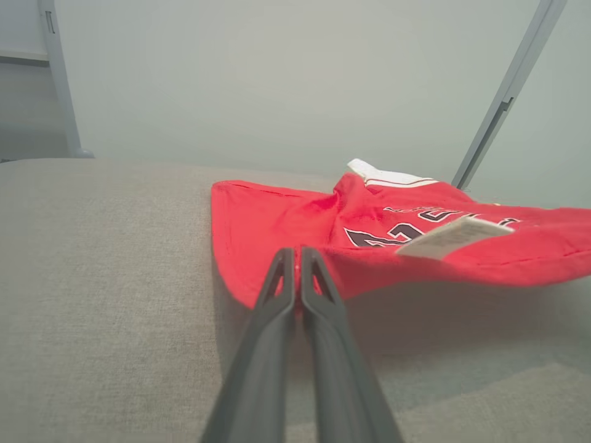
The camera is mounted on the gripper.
**what is distance between point (158, 178) and point (298, 128)
1) 39.8 centimeters
2) 68.3 centimeters
3) 117.2 centimeters**
1)

**Estimate the camera's range to point (158, 178).
1) 115.5 centimeters
2) 37.0 centimeters
3) 65.4 centimeters
4) 204.0 centimeters**
2)

**Roughly how far is point (300, 192) from point (216, 93) in the actual scene?
1) 18.0 centimeters
2) 4.1 centimeters
3) 8.6 centimeters
4) 37.9 centimeters**
4)

**How far back from the lens is point (300, 192)?
1) 25.1 centimeters
2) 80.2 centimeters
3) 37.0 centimeters
4) 54.5 centimeters**
3)

**What's the depth of point (216, 93) in this frame?
1) 62.1 centimeters
2) 109.2 centimeters**
1)

**Distance from camera: which is greater, point (253, 130) or point (185, 189)?
1) point (185, 189)
2) point (253, 130)**
2)

